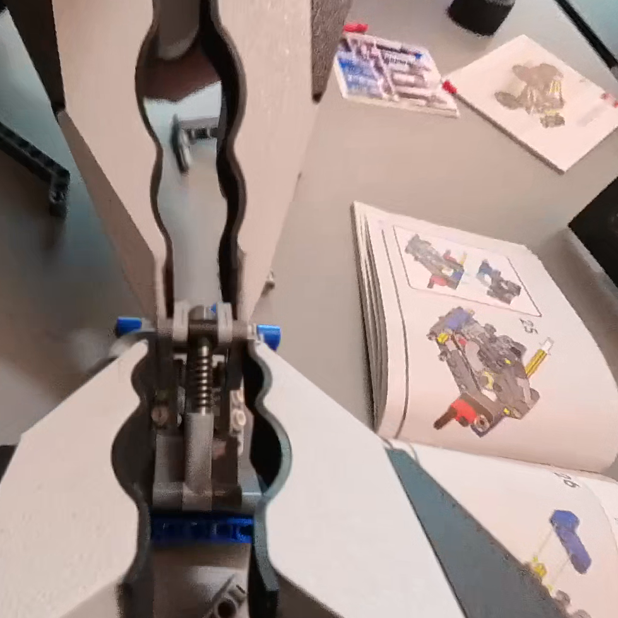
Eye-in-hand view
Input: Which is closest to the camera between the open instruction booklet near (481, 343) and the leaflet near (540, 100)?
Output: Of the open instruction booklet near (481, 343) and the leaflet near (540, 100), the one in front from the camera's view is the open instruction booklet.
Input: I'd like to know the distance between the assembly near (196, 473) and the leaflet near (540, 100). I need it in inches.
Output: The Euclidean distance from the assembly near (196, 473) to the leaflet near (540, 100) measures 16.1 inches.
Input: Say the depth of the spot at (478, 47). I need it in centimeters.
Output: The depth of the spot at (478, 47) is 47.1 centimeters.
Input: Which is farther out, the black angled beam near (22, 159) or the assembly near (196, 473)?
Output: In terms of distance to the camera, between the black angled beam near (22, 159) and the assembly near (196, 473) the larger belongs to the black angled beam.
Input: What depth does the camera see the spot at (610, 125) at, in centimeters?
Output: In this image, the depth of the spot at (610, 125) is roughly 45.0 centimeters.
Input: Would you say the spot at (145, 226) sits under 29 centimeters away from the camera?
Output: Yep
